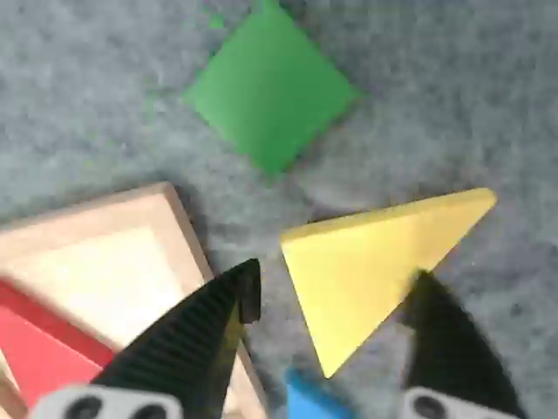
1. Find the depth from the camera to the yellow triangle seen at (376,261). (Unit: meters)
0.132
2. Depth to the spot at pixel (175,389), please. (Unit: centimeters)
7.9
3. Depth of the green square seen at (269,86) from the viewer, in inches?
4.5
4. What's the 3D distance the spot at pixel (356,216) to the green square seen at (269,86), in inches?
2.0
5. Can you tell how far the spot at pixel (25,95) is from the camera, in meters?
0.129
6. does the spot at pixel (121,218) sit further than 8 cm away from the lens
Yes.
